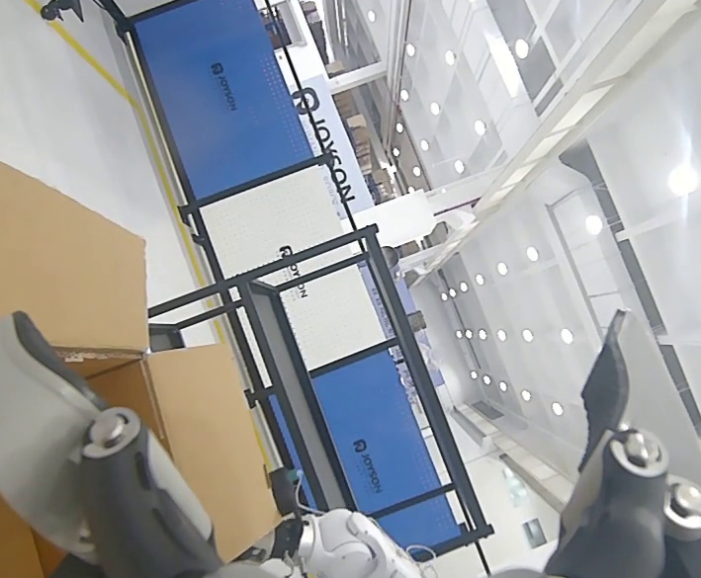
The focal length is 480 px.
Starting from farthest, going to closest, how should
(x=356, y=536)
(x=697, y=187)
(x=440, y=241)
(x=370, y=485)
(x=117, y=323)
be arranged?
(x=440, y=241) > (x=697, y=187) > (x=370, y=485) > (x=356, y=536) > (x=117, y=323)

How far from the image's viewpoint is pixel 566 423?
6.131m

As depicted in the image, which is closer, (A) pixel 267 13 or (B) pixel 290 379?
(B) pixel 290 379

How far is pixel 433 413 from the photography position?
1.204m

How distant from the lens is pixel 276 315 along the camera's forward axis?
1.425m

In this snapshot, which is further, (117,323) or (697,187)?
(697,187)

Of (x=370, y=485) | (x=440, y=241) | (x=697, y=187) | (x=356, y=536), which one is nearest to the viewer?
(x=356, y=536)

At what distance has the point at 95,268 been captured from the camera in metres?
0.406

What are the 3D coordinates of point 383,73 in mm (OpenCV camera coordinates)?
(405, -2682, 5886)

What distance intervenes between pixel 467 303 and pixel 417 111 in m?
2.659

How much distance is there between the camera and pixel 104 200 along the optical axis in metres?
2.359

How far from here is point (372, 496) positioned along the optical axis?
3211mm

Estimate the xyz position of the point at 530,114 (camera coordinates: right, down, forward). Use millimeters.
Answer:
(2200, -2146, 5654)

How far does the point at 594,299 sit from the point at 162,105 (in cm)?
538.5

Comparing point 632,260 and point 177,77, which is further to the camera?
point 632,260

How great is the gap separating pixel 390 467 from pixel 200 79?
3069mm

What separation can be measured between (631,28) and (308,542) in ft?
19.080

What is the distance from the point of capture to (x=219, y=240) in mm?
3406

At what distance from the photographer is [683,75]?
15.788 ft

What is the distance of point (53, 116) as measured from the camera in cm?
215.5

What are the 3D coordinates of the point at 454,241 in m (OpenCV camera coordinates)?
(1.398, -0.639, 6.326)

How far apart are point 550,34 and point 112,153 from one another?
16.579 feet

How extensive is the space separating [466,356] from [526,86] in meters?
3.521
